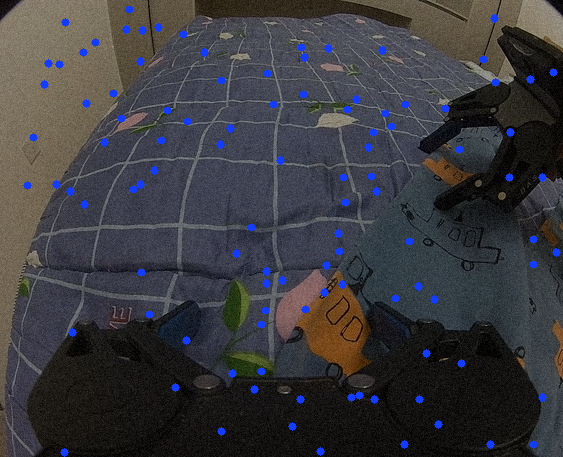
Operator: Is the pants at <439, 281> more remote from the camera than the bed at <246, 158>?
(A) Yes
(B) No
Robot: B
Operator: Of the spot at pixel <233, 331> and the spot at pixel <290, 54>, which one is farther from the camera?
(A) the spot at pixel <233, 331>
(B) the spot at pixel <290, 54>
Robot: B
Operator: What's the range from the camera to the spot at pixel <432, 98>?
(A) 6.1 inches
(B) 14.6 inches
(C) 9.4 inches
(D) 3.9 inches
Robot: B
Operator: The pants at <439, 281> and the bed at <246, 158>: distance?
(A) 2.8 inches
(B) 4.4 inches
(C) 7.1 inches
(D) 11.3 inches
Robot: C
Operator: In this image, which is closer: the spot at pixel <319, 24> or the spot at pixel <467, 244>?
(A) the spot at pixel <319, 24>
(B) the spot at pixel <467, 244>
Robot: B
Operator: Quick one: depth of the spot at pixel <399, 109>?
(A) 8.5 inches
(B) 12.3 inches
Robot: B
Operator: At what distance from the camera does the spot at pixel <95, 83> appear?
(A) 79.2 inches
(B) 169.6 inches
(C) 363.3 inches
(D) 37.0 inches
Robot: D
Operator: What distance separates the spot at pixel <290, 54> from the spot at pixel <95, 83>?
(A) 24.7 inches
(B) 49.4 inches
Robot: B
